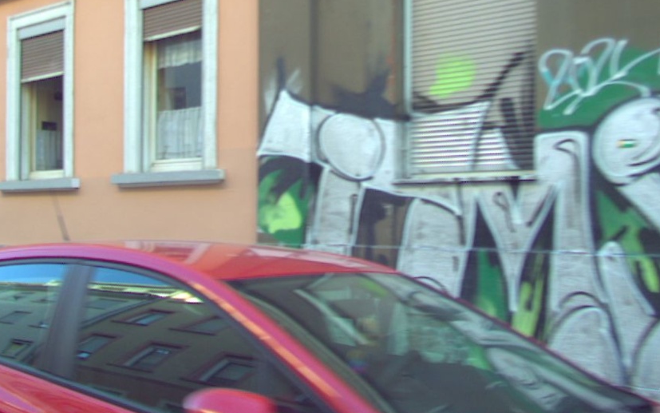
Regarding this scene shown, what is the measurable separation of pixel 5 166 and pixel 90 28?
7.04 ft

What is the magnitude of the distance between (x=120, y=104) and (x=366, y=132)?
3049 mm

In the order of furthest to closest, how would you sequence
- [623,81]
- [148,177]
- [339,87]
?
[148,177] → [339,87] → [623,81]

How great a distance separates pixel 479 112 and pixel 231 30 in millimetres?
2514

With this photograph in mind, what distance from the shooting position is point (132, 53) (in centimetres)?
817

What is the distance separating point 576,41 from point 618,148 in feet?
2.52

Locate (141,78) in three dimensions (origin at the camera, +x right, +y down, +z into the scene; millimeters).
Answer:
(-1974, -1301, 8148)

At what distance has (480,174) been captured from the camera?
19.9 ft

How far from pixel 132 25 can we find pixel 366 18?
2.88m

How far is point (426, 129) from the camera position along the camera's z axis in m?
6.54

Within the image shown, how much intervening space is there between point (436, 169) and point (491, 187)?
22.9 inches

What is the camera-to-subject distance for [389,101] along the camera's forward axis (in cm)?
650

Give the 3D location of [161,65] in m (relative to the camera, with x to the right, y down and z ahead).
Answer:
(-1.81, -1.47, 8.33)

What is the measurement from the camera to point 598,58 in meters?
5.62

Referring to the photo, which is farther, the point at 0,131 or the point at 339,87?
the point at 0,131

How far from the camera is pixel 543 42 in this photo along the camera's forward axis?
585 cm

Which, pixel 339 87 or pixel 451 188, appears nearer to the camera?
pixel 451 188

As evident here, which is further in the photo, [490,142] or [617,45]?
[490,142]

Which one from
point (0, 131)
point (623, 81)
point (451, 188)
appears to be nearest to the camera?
point (623, 81)

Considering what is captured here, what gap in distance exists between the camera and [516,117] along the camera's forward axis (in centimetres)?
613

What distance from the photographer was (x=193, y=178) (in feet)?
24.6

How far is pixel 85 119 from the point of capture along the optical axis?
8585mm

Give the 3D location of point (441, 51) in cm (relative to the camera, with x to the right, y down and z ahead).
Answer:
(86, -119, 649)
